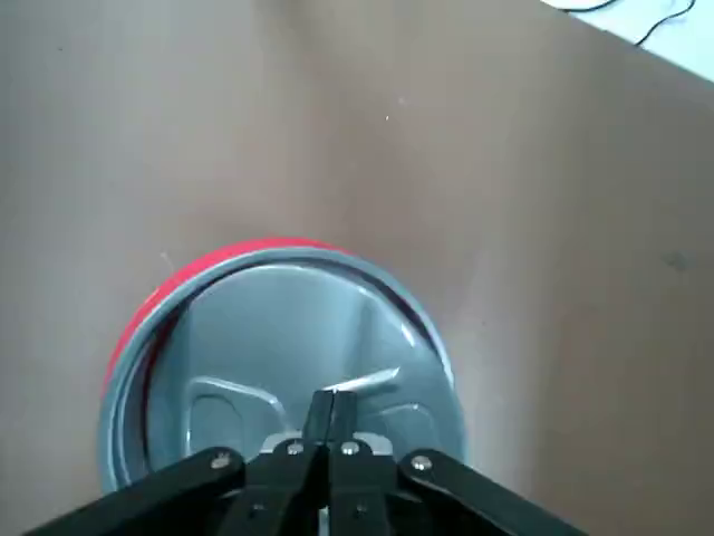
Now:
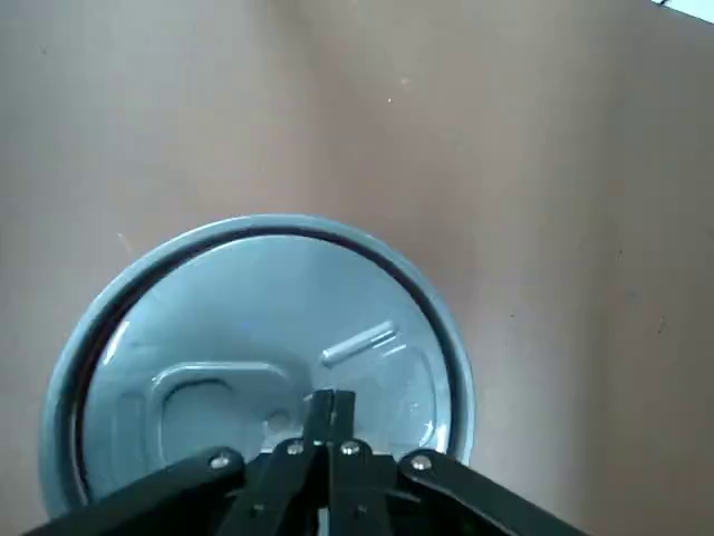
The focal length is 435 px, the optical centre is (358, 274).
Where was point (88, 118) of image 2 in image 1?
[101, 116]
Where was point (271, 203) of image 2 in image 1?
[271, 208]
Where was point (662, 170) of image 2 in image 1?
[625, 197]
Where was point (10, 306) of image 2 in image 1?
[19, 293]
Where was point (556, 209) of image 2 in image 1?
[529, 228]
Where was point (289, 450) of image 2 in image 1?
on the gripper
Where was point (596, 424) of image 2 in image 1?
[549, 423]
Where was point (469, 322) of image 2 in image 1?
[444, 327]
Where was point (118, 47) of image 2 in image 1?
[133, 49]
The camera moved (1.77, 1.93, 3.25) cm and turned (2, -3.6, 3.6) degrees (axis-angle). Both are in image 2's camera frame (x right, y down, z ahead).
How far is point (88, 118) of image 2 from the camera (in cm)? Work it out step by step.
Match in image 1: (101, 116)
Lens distortion: small
With the camera's turn undone = (101, 116) rotated by (-2, 3.6, -3.6) degrees = (131, 153)
Shift in x = 131 - 88 = 43 px
Pixels from centre = 131 - 358 = -227 px
Depth = (focal length * move right - pixels from centre * move ahead) / shift = (435 * 1.77 - (-227) * 3.25) / 43 = (769.95 - (-737.75)) / 43 = 1507.7 / 43 = 35.1 cm
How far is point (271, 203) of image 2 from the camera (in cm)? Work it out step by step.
Match in image 1: (271, 208)
Lens distortion: small
With the camera's turn undone = (271, 208) rotated by (-2, 3.6, -3.6) degrees = (296, 229)
Shift in y = 229 - 203 = 26 px
Pixels from centre = 229 - 274 = -45 px
Depth = (focal length * move down - pixels from centre * move ahead) / shift = (435 * 1.93 - (-45) * 3.25) / 26 = (839.55 - (-146.25)) / 26 = 985.8 / 26 = 37.9 cm
